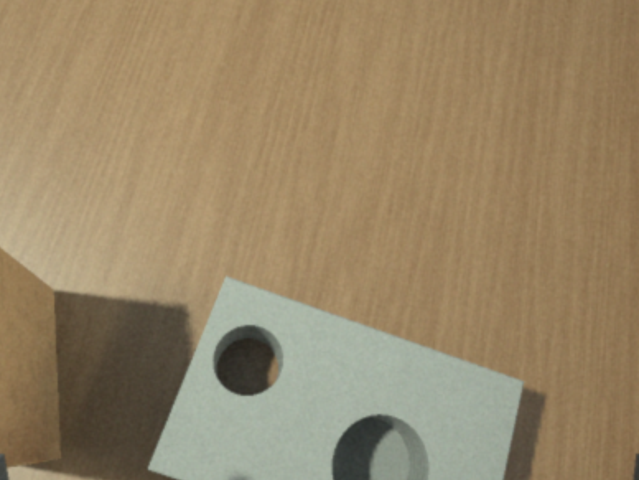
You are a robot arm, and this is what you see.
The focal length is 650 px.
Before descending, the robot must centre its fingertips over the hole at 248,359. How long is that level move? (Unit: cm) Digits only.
3.1
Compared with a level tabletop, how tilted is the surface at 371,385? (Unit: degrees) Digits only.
0
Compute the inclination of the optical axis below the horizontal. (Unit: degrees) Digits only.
72
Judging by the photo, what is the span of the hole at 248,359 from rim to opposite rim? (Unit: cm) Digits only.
2.0
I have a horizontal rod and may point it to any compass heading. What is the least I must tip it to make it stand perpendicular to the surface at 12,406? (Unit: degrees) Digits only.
0
